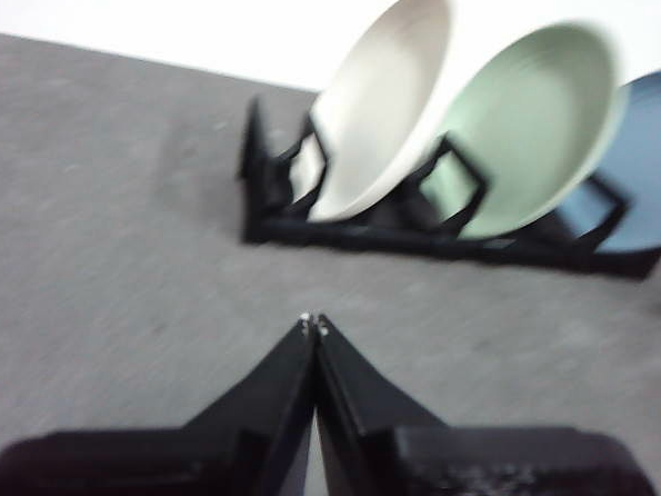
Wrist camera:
| the green plate at [533, 129] L/R of the jaws | right |
| the green plate at [533, 129] depth along approach from fingertips | 342 mm |
